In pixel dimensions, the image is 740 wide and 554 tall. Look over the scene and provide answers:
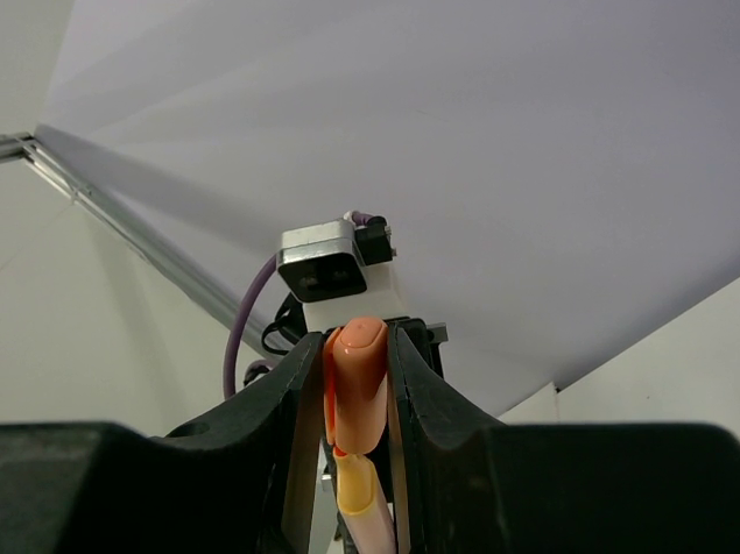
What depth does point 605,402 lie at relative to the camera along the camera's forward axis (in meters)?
0.56

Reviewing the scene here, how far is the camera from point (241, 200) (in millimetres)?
714

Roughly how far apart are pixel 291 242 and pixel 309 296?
0.109 ft

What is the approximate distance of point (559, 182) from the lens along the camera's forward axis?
571mm

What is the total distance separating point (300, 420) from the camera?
0.10 metres

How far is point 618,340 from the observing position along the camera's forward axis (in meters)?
0.64

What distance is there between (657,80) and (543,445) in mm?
593

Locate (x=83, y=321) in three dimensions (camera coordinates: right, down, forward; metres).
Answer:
(-0.577, 0.091, 0.922)

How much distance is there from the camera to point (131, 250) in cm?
78.5

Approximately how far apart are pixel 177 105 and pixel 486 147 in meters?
0.45

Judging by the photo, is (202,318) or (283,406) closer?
(283,406)

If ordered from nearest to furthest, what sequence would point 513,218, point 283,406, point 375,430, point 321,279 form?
point 283,406
point 375,430
point 321,279
point 513,218

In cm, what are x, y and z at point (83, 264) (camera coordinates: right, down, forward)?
(-54.1, -2.3, 86.4)

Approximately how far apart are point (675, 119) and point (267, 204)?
53.7cm

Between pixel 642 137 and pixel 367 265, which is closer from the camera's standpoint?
pixel 367 265

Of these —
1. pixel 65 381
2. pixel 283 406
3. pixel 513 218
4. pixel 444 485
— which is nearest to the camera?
pixel 444 485

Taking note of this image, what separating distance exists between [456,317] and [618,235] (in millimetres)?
249

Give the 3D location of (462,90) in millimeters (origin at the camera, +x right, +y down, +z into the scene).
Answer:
(111, -225, 553)

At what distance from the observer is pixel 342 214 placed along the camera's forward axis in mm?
672

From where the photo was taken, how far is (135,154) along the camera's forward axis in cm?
73.2

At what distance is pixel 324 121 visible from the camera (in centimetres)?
61.5

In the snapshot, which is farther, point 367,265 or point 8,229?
point 8,229

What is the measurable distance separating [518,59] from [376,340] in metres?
0.50
